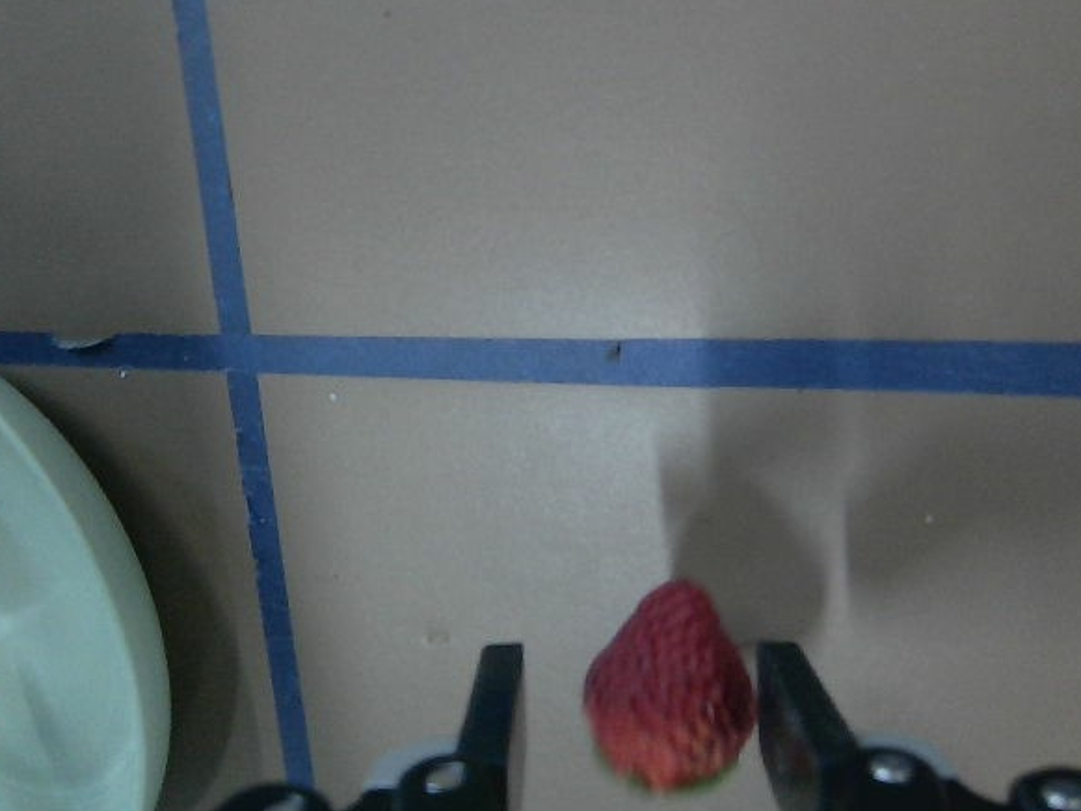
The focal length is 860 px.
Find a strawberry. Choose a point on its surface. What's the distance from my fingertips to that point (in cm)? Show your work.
Where the fingertips would meet: at (639, 694), depth ≈ 16.0 cm
Strawberry: at (668, 689), depth ≈ 15.4 cm
Ahead = object depth - fingertip depth = 15.4 - 16.0 = -0.6 cm
Right of the fingertips ≈ 0.5 cm
Down from the fingertips ≈ -0.3 cm
Distance = √(ahead² + right² + down²) = √((-0.6)² + 0.5² + (-0.3)²) = 0.8 cm
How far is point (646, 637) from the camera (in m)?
0.165
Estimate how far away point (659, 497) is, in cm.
18.7
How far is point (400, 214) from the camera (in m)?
0.194
